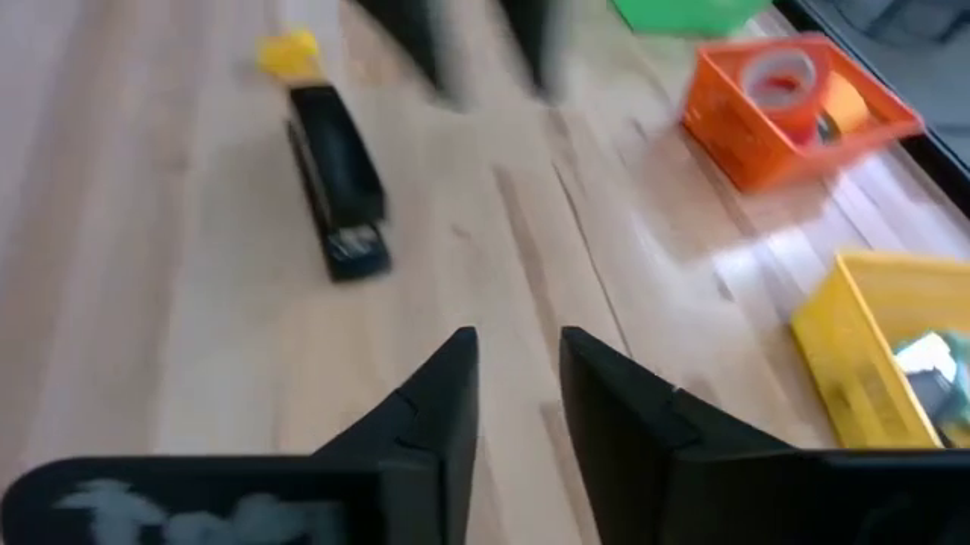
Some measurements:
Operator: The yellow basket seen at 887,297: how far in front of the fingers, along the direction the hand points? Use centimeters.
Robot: 17.1 centimeters
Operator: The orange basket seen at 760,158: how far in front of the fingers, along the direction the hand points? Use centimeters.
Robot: 24.6 centimeters
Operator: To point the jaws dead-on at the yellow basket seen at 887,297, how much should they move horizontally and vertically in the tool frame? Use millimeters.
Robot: right 230 millimeters / down 61 millimeters
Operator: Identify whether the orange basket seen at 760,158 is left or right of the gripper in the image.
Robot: right
